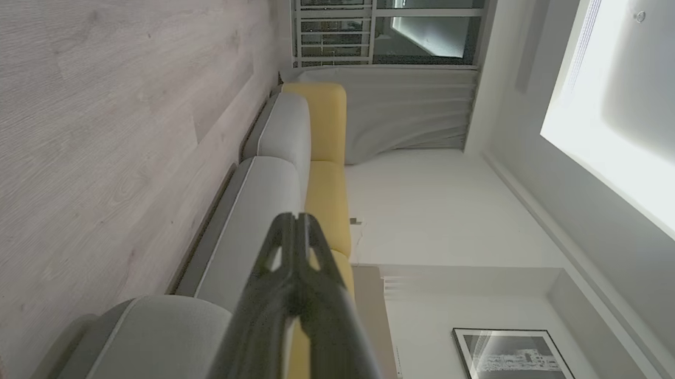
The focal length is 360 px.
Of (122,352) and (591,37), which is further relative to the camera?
(591,37)

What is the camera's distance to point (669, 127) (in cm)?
242.5

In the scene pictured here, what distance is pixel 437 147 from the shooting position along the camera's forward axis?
3986mm

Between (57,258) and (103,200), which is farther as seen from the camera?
(103,200)

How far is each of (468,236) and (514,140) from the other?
4.721 feet

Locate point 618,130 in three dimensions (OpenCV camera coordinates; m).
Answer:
(2.078, -0.442, 2.786)

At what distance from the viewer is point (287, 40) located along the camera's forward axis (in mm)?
3554

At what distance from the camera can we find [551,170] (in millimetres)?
3243

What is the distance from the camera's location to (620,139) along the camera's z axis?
2.765 metres

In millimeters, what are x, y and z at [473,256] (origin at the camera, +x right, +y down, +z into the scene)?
(956, 475, 2652)

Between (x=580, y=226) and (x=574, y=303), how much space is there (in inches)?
26.14

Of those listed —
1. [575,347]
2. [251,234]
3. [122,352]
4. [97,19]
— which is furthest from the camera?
[575,347]

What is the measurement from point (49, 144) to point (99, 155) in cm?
14.8

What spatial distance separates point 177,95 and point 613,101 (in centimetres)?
314.9

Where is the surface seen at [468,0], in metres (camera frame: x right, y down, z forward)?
(1.305, -1.895, 3.641)

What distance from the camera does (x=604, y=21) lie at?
2.905m

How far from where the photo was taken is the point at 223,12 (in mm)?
1627

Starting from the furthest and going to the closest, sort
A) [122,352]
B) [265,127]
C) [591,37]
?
[591,37], [265,127], [122,352]

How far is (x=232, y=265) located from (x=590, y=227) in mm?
2773

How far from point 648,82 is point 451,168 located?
65.18 inches

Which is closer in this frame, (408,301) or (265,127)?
(265,127)

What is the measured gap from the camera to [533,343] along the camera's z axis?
2.414 metres

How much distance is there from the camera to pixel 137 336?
614mm
